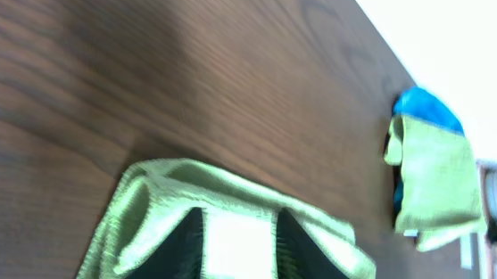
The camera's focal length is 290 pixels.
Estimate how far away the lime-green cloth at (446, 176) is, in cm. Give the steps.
Actual size ≈ 12.8 cm
Endpoints: (403, 184), (477, 172)
Apparent size = sqrt((477 - 403)^2 + (184 - 172)^2) = 75 px
Distance from the camera = focal length * actual size / apparent size = 290 * 12.8 / 75 = 49.5 cm
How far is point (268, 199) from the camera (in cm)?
26.8
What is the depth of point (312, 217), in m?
0.312
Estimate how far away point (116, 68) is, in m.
0.185
